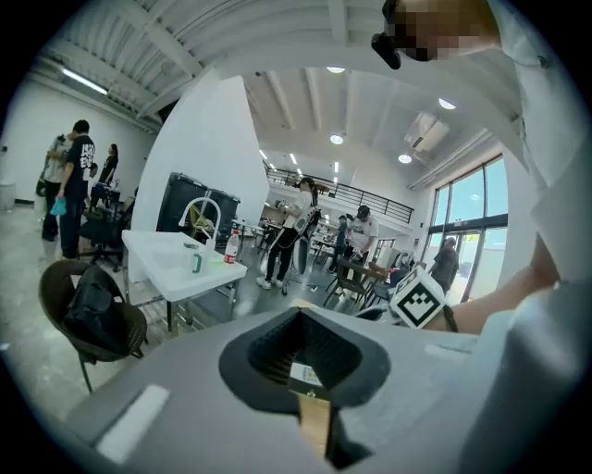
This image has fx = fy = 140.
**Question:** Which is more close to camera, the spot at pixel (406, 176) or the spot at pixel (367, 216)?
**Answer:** the spot at pixel (367, 216)

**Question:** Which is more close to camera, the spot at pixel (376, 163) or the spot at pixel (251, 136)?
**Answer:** the spot at pixel (251, 136)

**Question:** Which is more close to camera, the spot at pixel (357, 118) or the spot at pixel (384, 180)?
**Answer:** the spot at pixel (357, 118)

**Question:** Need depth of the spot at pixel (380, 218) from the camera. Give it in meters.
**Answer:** around 5.44m

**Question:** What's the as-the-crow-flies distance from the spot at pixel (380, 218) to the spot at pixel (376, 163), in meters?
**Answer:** around 2.64m

